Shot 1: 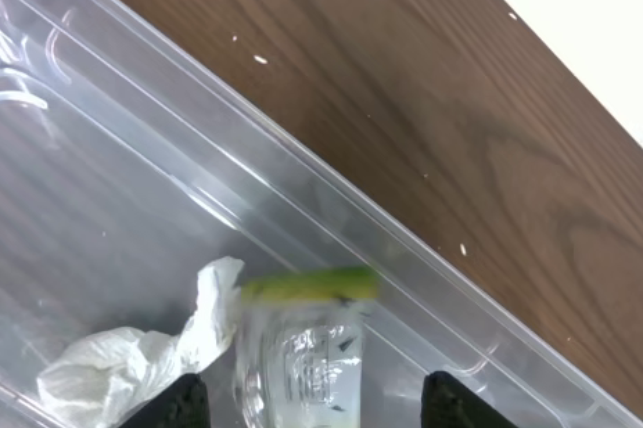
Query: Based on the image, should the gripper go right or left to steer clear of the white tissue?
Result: right
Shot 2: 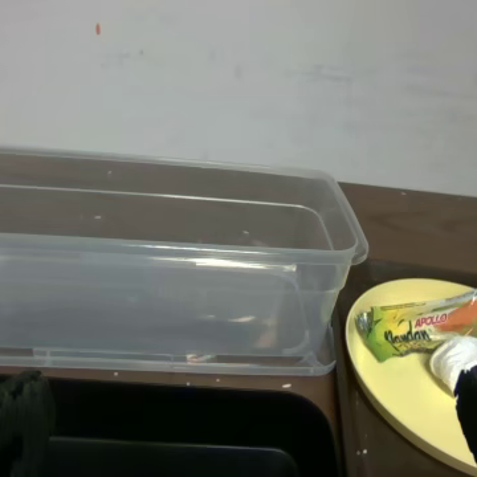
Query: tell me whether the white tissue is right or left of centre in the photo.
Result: right
